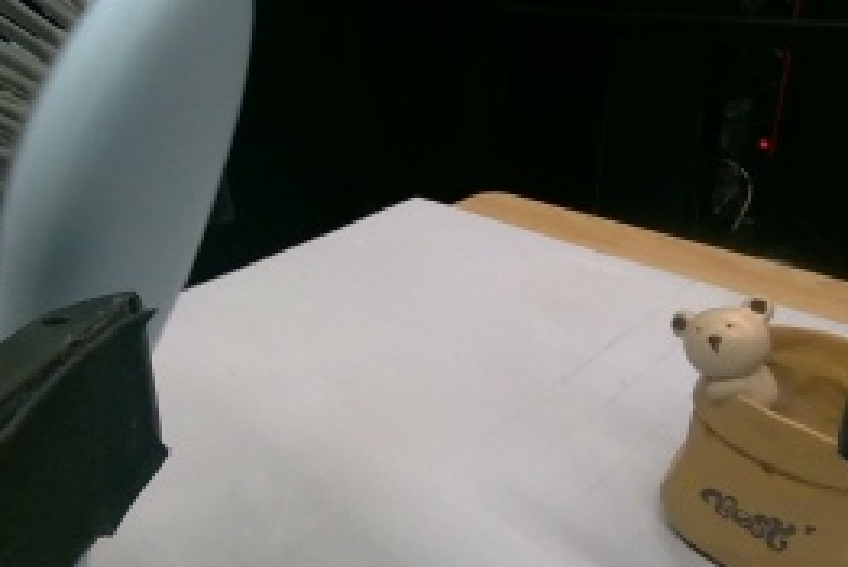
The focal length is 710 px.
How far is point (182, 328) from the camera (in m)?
0.460
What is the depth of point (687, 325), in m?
0.247
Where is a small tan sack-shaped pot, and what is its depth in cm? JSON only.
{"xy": [771, 503], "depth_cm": 23.9}
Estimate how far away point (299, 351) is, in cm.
42.7
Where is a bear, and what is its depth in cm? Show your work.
Position in the image: (723, 335)
Edges: (723, 310), (726, 397)
Span in pixels = √((726 - 723)² + (397 - 310)²) = 87 px
Real span ≈ 3.0 cm
Distance = focal length · real span / span in pixels = 710 · 3.0 / 87 = 24.5 cm
